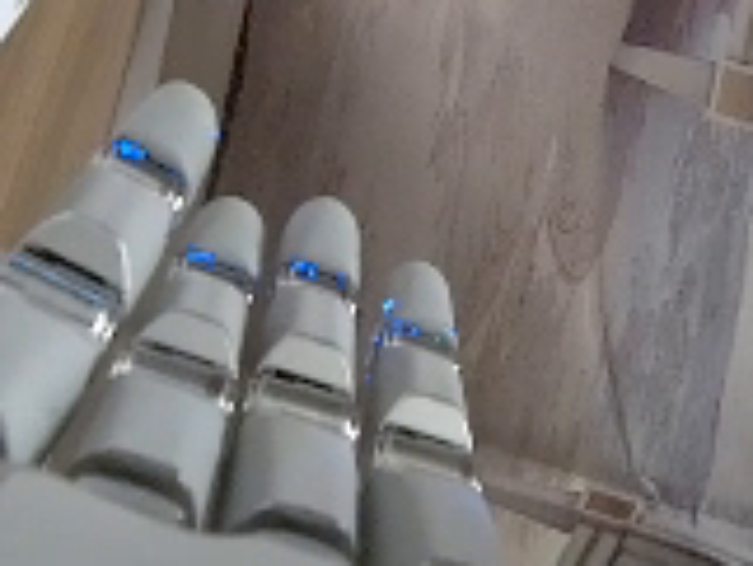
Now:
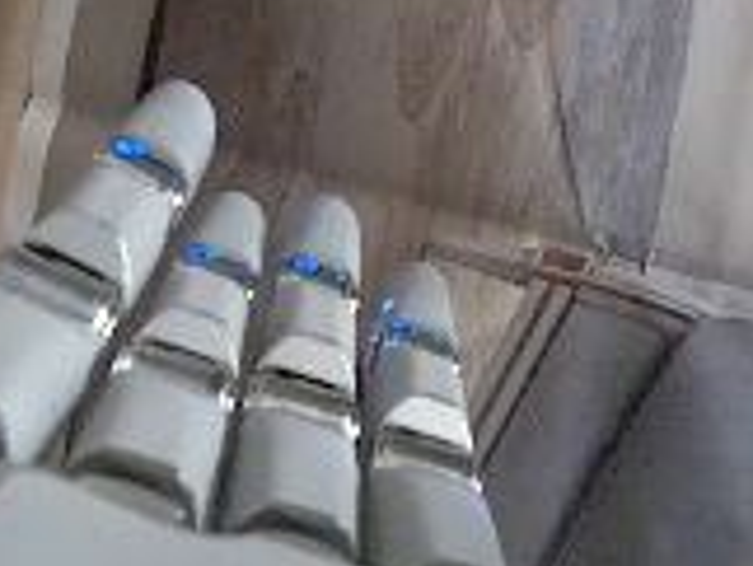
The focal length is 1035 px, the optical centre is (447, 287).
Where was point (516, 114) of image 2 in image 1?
[563, 350]
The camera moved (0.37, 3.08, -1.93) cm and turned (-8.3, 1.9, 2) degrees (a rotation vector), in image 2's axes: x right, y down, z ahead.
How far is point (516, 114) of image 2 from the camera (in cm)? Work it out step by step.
Same point in image 1: (563, 350)
Lens distortion: small, but non-square pixels can throw off triangulation
Depth by eye ≈ 46.5 cm
